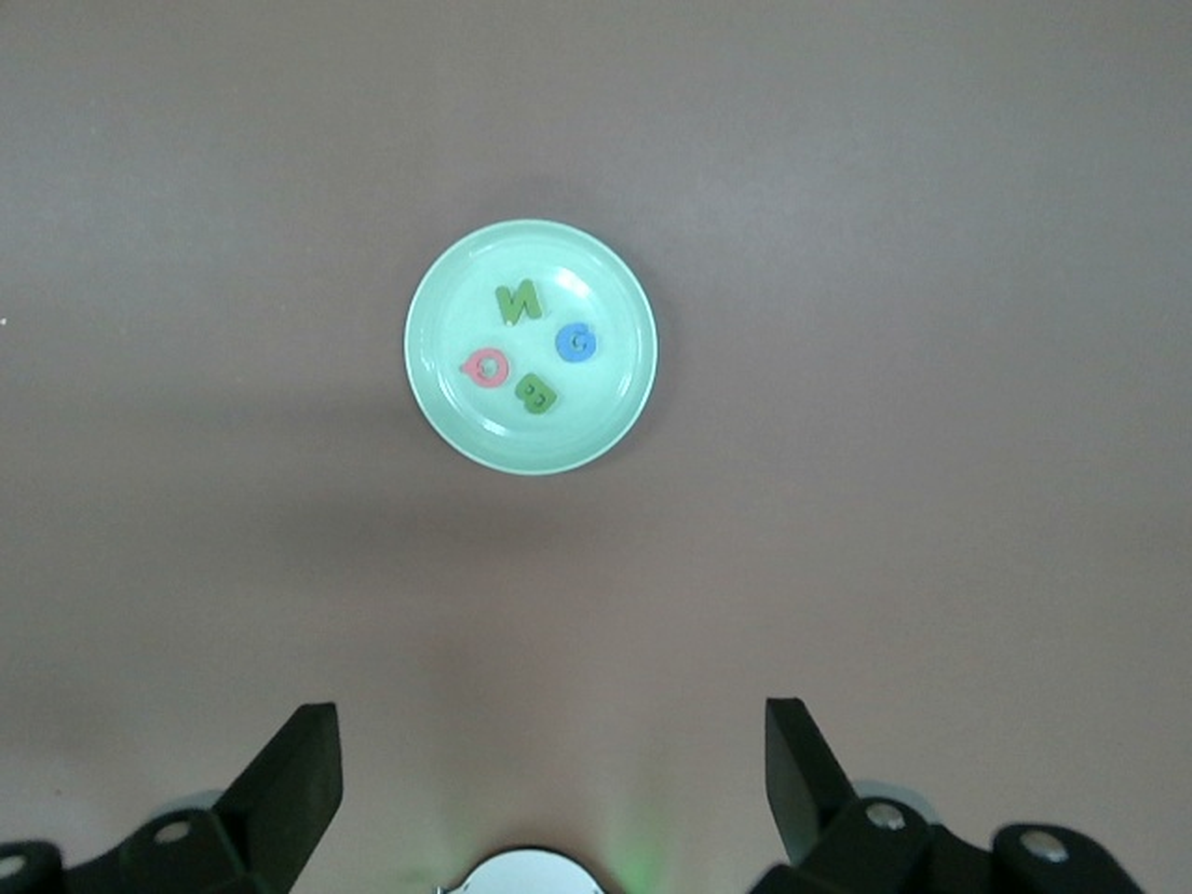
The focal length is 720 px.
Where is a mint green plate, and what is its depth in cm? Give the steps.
Pixel: (531, 336)
Edges: (530, 220), (530, 474)
Apparent span = 474 - 220 = 254 px
Real span ≈ 19.9 cm
Depth = focal length · real span / apparent span = 720 · 19.9 / 254 = 56.4 cm
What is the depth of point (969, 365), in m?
0.583
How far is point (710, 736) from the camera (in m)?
0.658
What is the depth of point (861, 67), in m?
0.540
